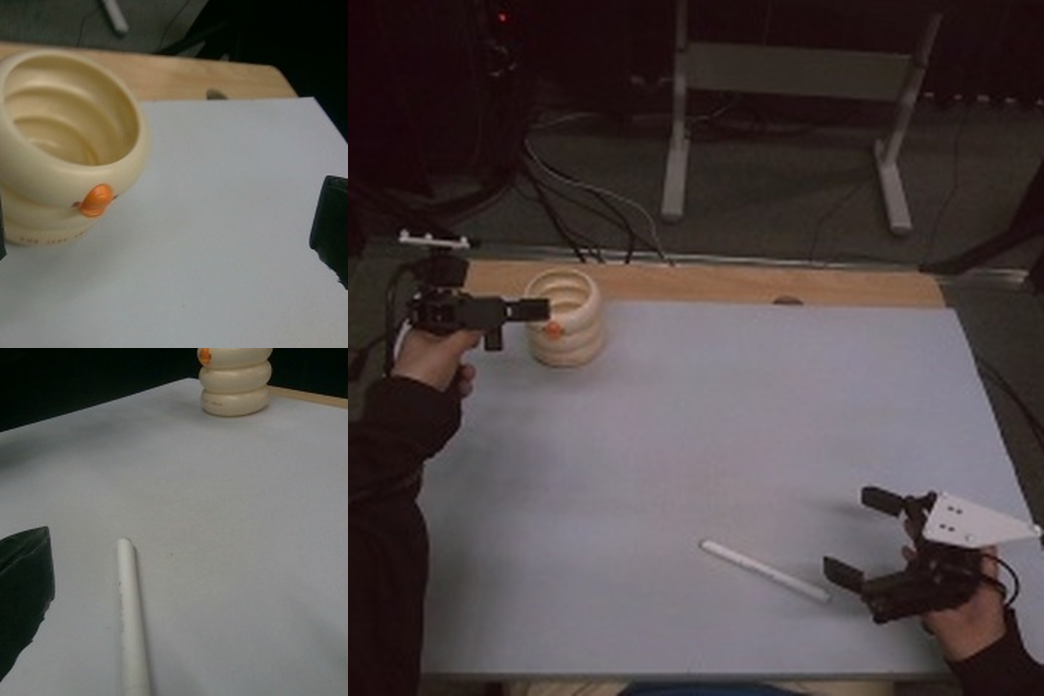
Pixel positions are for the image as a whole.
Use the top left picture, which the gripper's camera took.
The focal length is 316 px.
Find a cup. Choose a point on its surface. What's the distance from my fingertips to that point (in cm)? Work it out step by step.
Where the fingertips would meet: at (154, 195), depth ≈ 11.4 cm
Cup: at (58, 145), depth ≈ 21.7 cm
Ahead = object depth - fingertip depth = 21.7 - 11.4 = 10.3 cm
Right of the fingertips ≈ -5.7 cm
Down from the fingertips ≈ -2.7 cm
Straight-line distance = √(ahead² + right² + down²) = √(10.3² + (-5.7)² + (-2.7)²) = 12.1 cm
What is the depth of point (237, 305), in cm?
28.1
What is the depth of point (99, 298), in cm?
22.9
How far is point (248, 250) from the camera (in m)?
0.32
